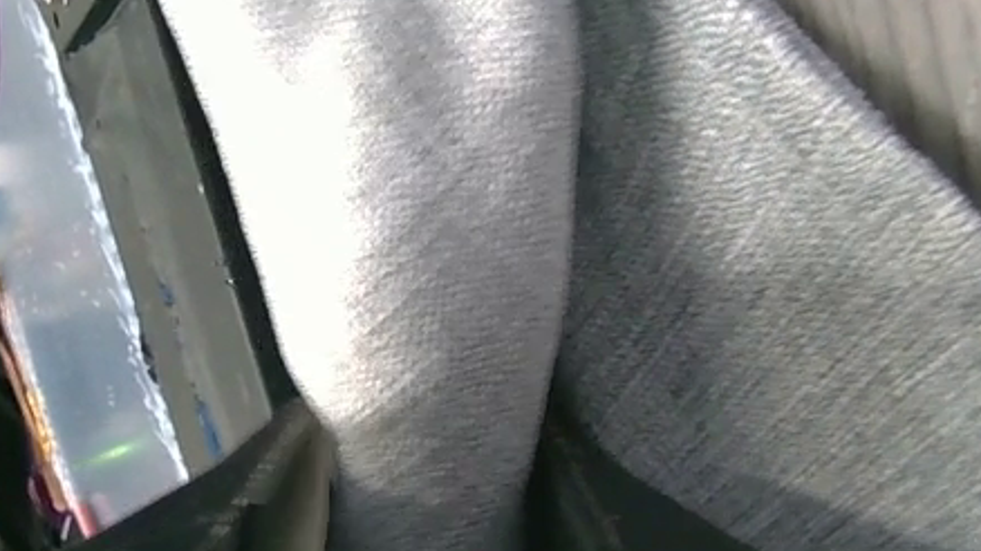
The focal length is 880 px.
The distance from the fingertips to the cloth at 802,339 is 67 mm.
